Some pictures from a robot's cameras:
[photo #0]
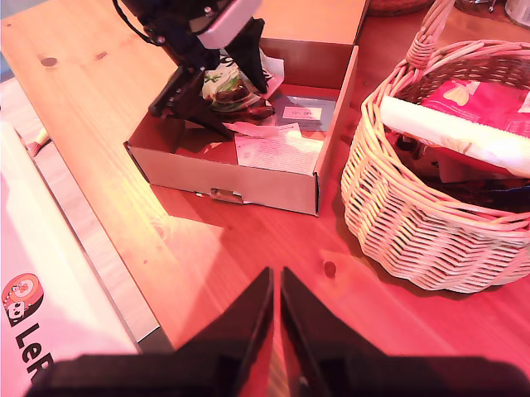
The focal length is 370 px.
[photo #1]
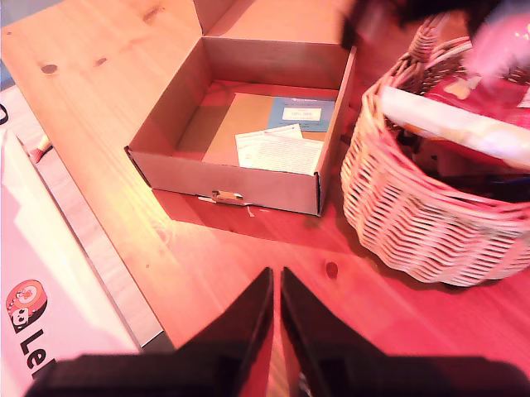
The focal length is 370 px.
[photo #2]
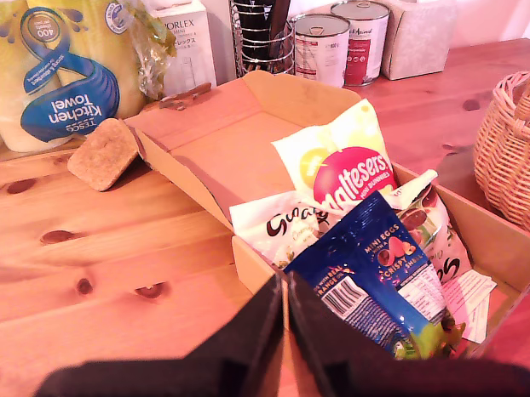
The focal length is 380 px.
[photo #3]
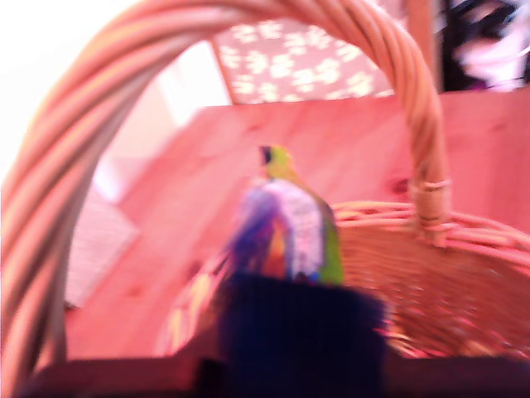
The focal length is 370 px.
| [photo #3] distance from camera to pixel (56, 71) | 480 millimetres |
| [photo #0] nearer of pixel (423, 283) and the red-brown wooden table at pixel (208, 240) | Pixel (423, 283) |
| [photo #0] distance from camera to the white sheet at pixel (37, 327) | 333 millimetres |
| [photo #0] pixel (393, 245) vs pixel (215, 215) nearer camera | Pixel (393, 245) |
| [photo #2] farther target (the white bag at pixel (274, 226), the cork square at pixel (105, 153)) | The cork square |
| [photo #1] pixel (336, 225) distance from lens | 377 millimetres |
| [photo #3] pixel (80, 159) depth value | 104 millimetres |
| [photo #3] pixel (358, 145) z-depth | 453 millimetres |
